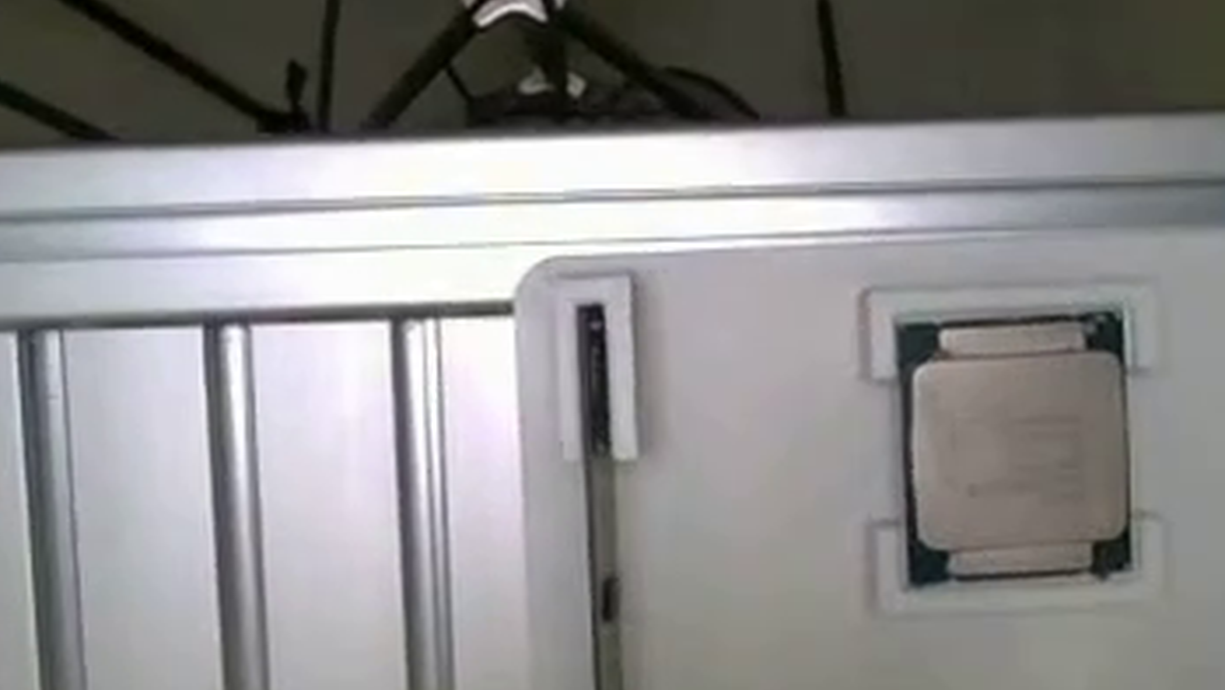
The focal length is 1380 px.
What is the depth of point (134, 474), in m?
0.288
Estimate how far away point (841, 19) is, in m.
1.101
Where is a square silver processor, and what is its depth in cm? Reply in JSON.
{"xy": [1016, 411], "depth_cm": 26.7}
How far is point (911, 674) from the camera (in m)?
0.283
